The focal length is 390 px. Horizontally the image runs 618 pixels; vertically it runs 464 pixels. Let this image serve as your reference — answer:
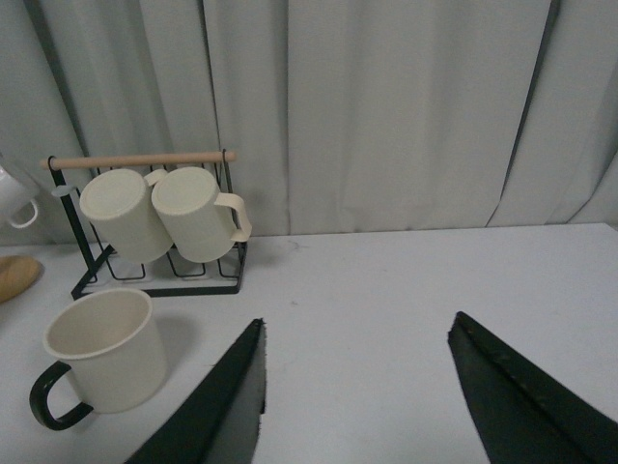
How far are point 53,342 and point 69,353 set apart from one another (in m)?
0.021

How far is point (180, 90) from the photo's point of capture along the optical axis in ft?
1.608

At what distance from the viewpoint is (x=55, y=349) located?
33.0 cm

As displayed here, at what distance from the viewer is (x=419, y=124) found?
0.535 metres

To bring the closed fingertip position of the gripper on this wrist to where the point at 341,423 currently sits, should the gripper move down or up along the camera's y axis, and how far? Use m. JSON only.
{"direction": "down", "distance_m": 0.151}

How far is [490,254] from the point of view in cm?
59.3

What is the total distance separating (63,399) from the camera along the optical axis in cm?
38.6

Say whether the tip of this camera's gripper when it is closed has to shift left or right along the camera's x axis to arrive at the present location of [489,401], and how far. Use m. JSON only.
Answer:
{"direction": "right", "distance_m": 0.030}

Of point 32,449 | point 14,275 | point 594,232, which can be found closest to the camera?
point 32,449

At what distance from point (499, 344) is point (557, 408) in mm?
19

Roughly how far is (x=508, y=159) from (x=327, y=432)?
0.455 m

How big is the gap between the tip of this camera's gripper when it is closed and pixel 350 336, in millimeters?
366

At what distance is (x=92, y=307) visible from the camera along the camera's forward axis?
39.0 cm

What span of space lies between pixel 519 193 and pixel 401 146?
218 millimetres

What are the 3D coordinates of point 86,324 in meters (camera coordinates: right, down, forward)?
(-0.226, 0.089, 0.387)

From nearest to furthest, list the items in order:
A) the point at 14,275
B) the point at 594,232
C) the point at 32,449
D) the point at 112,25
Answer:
the point at 32,449 < the point at 112,25 < the point at 14,275 < the point at 594,232

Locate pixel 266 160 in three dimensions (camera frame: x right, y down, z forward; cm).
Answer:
(-6.3, -11.1, 56.3)

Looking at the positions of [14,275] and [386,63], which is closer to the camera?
[386,63]

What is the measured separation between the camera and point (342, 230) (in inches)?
25.92

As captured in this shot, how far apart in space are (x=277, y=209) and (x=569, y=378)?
1.432ft

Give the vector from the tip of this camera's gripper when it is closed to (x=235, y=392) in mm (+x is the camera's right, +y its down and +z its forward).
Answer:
(-22, 7, -28)

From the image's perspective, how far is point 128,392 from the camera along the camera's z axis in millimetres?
357

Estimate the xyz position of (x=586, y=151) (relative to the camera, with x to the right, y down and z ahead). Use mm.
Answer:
(413, -127, 567)

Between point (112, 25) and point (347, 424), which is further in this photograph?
point (112, 25)

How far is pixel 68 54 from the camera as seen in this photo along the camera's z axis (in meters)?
0.480

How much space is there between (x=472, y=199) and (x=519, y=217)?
10.0 cm

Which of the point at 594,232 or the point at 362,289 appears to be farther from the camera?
the point at 594,232
